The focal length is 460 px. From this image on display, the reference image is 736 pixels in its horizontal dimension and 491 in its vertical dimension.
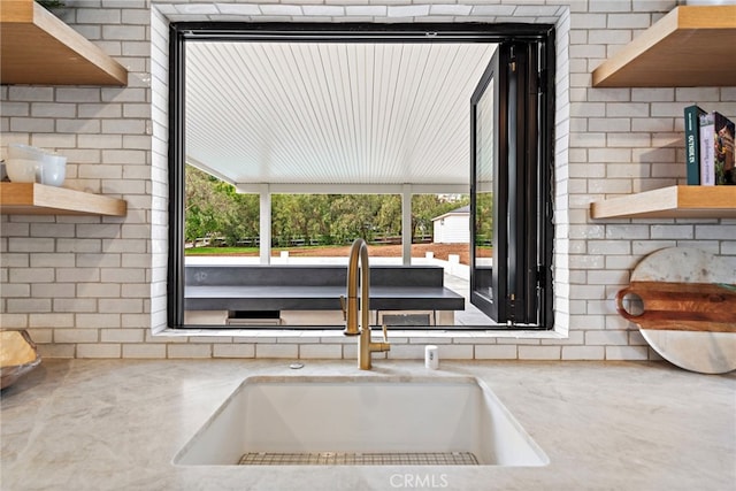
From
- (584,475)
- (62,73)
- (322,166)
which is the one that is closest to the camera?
(584,475)

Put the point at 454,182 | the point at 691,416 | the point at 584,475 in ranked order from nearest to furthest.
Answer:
1. the point at 584,475
2. the point at 691,416
3. the point at 454,182

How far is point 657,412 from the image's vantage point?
1.05 metres

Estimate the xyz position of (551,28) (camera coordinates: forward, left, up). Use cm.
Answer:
(157, -63, 75)

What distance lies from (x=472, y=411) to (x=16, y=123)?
5.54 feet

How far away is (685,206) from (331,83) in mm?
2291

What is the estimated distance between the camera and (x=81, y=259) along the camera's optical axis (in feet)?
4.91

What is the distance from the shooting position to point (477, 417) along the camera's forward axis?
128cm

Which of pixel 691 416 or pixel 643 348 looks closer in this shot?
pixel 691 416

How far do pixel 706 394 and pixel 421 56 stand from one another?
197cm

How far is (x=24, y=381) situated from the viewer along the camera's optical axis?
1251 millimetres

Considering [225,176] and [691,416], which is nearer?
[691,416]

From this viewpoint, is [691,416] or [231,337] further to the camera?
[231,337]

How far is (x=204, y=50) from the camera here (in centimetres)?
238

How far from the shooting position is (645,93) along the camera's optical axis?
148cm

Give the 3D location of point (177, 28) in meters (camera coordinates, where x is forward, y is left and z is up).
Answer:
(1.59, 0.66, 0.75)

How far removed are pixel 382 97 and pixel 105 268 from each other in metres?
2.21

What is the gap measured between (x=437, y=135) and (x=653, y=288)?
3.06m

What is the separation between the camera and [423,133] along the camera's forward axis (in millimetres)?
4215

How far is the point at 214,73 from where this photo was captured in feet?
8.93

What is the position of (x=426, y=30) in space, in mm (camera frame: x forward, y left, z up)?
(1562, -198, 735)

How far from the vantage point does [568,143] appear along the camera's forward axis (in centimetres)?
148

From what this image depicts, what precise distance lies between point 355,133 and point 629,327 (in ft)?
10.7
